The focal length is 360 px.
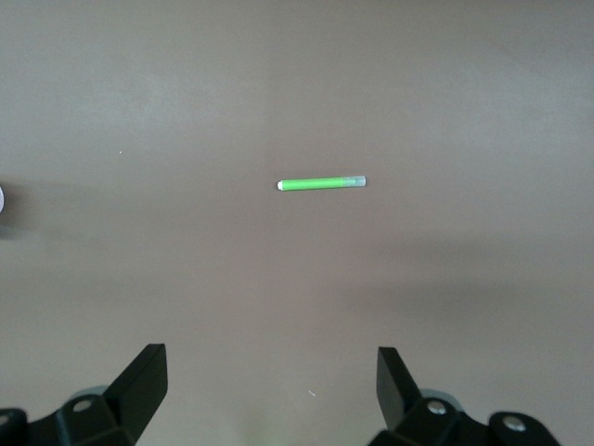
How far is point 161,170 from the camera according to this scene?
0.551 meters

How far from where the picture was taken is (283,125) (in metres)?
0.538

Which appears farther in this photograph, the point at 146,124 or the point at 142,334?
the point at 142,334

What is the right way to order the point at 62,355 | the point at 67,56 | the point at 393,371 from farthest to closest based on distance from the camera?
the point at 62,355 > the point at 67,56 > the point at 393,371

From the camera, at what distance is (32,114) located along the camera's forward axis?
0.536 meters

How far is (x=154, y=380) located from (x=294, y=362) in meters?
0.506

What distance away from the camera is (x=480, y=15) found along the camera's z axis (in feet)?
1.668

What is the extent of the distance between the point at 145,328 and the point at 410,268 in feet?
1.479

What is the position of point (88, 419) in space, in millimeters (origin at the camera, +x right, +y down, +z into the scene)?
(-60, 56, 102)

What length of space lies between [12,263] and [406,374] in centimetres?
67.9

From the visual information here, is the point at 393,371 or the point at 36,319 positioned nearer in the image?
the point at 393,371

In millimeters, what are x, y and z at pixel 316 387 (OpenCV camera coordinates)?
(29, 283, 621)

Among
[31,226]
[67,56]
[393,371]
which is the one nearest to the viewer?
[393,371]

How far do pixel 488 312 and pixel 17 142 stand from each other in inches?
31.31

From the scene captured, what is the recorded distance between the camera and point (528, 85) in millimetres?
526

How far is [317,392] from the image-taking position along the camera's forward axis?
24.50 inches

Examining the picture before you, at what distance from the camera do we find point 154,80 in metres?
0.526

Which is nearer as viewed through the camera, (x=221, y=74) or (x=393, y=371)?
(x=393, y=371)

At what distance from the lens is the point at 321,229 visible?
568 millimetres

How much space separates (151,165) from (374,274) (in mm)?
389

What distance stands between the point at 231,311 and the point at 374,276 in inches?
9.51

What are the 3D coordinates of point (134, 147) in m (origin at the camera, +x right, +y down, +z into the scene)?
(-0.252, -0.118, 0.544)

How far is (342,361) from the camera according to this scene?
0.611 meters
